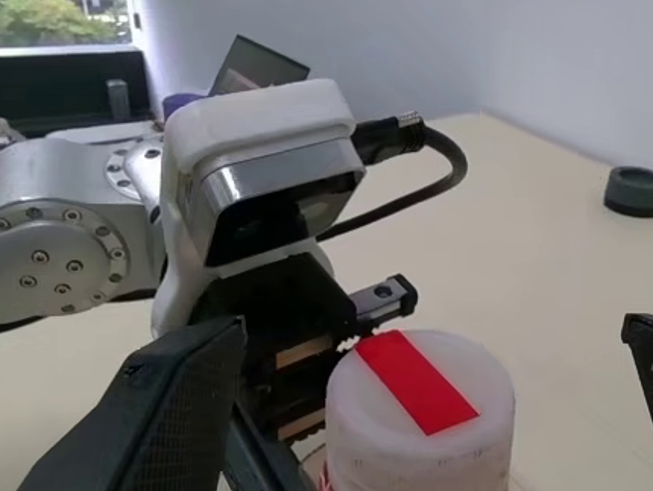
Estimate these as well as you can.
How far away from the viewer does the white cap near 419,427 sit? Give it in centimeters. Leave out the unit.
11.2
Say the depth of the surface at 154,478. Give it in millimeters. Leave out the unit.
66
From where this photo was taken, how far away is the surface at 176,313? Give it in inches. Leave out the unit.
7.5
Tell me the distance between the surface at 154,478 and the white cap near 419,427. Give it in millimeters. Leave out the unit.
59
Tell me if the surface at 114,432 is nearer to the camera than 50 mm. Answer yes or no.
no
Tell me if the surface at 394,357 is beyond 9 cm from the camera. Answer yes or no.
yes
